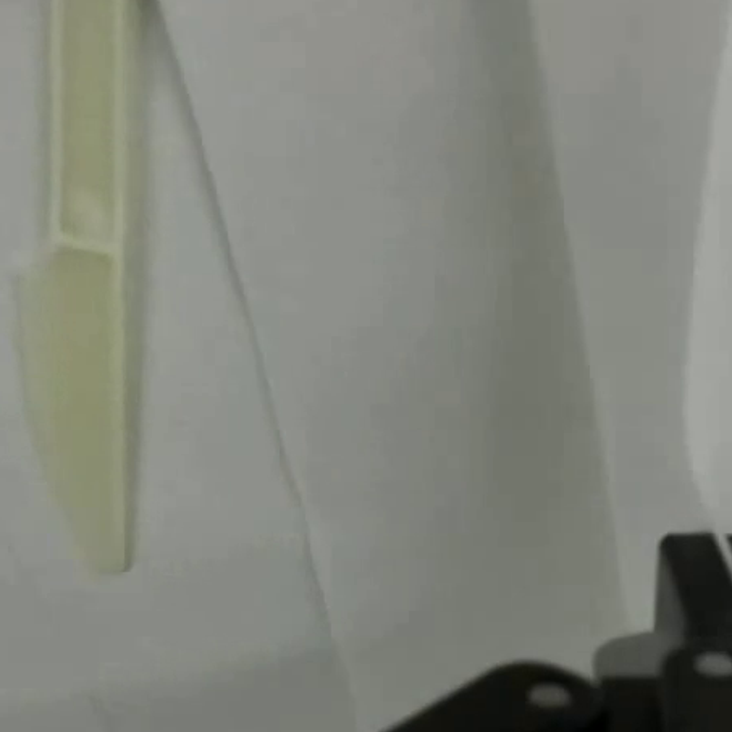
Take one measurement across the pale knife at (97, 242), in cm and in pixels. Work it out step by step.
Actual size ≈ 1.6 cm
Edge pixels: (43, 242), (142, 243)
Size in the image = sqrt((142 - 43)^2 + (243 - 242)^2) = 99 px
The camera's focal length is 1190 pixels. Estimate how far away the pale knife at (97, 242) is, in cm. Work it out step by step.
Depth = focal length * actual size / size in the image = 1190 * 1.6 / 99 = 19.2 cm
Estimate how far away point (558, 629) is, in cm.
23.5
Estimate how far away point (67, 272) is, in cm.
19.6
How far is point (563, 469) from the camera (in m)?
0.21
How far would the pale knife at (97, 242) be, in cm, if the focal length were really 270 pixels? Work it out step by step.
Depth = focal length * actual size / size in the image = 270 * 1.6 / 99 = 4.4 cm
